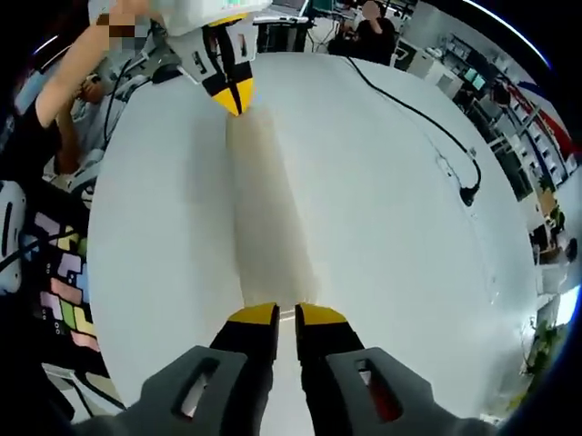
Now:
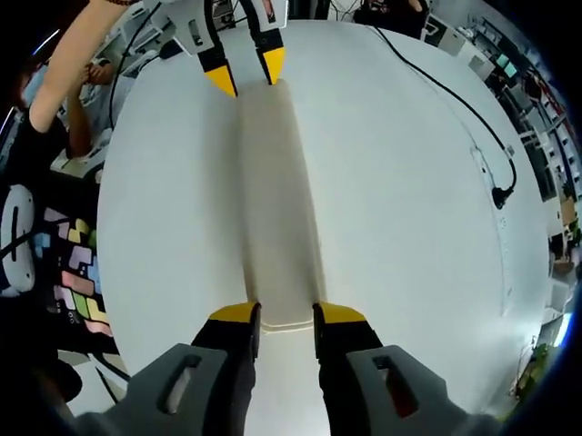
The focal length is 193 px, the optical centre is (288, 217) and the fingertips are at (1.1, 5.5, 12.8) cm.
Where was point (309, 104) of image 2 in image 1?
[289, 127]
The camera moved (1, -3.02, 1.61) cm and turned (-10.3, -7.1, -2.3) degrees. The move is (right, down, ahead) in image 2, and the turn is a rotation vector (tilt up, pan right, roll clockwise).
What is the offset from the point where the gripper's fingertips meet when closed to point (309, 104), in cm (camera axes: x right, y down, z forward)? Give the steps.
Match in image 1: (289, 127)
Lens distortion: too large to triangulate
Depth ≈ 19.4 cm
Right of the camera ≈ 2.5 cm
Down from the camera ≈ -13.1 cm
Offset = (right, down, depth) − fingertips = (2.5, -13.1, 19.4) − (1.1, 5.5, 12.8) = (1.4, -18.6, 6.6) cm
If I closed now, would that point be between the fingertips? no
